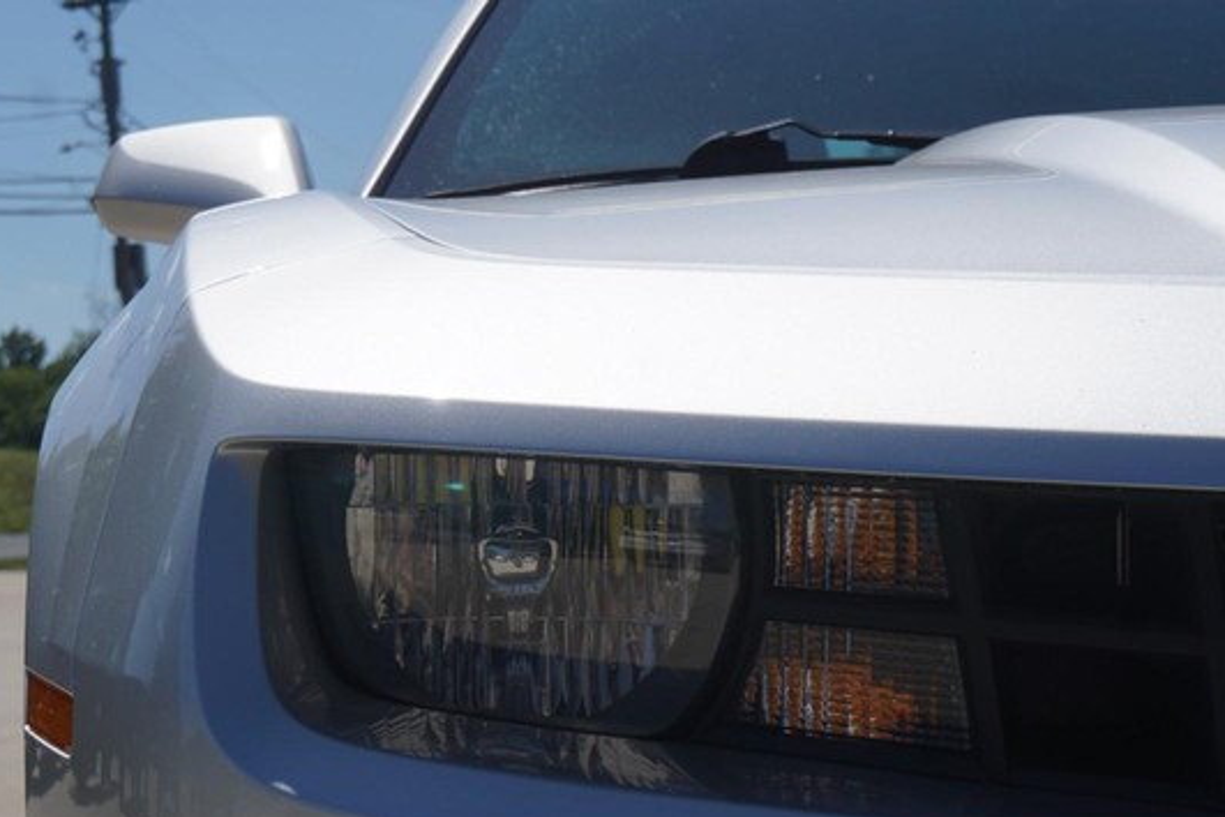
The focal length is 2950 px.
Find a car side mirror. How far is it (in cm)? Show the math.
Position in the image: (194, 174)
Opposite edges: (91, 199), (298, 146)
Size in the image = sqrt((298 - 91)^2 + (199 - 146)^2) = 214 px
Real size ≈ 24.9 cm
Distance from the camera = focal length * real size / size in the image = 2950 * 24.9 / 214 = 343.2 cm
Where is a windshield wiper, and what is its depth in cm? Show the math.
Position in the image: (711, 160)
Opposite edges: (425, 197), (937, 137)
Size in the image = sqrt((937 - 425)^2 + (197 - 137)^2) = 516 px
Real size ≈ 53.5 cm
Distance from the camera = focal length * real size / size in the image = 2950 * 53.5 / 516 = 305.9 cm
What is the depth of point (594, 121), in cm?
335.3
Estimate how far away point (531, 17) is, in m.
3.632
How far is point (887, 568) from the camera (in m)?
2.192
